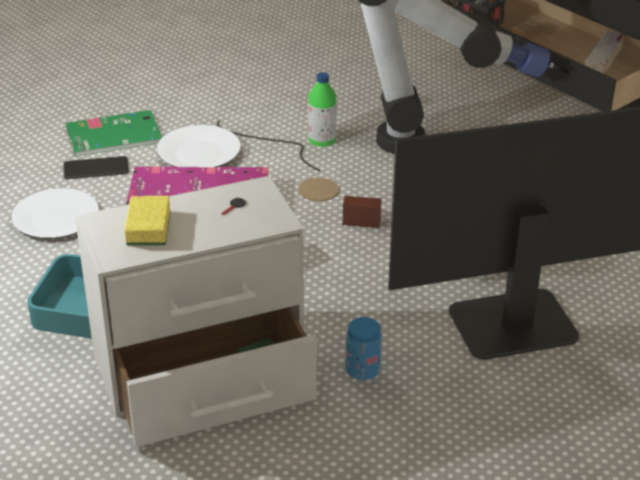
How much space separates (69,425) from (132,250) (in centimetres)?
35.4

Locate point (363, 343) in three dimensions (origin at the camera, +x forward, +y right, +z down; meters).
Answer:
(2.172, 0.078, 0.186)

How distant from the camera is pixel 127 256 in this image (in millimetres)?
1997

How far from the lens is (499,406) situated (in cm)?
217.4

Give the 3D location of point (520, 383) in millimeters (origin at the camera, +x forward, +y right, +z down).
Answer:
(2223, 368, 263)

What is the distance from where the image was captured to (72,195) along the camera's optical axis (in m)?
2.68

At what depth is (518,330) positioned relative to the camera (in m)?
2.33

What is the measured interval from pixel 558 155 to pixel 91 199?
1065 millimetres

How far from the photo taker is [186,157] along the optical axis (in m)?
2.83

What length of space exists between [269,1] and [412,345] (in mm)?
1550

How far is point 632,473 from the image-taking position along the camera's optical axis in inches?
80.52

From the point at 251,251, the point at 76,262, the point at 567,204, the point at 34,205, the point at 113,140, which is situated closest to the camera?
the point at 251,251

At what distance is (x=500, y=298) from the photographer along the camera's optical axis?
240.7 cm

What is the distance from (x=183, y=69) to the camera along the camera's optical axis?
3190 millimetres

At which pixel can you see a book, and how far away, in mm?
(113, 132), 2905 mm

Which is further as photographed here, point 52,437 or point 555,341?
point 555,341

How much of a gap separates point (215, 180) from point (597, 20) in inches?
40.92
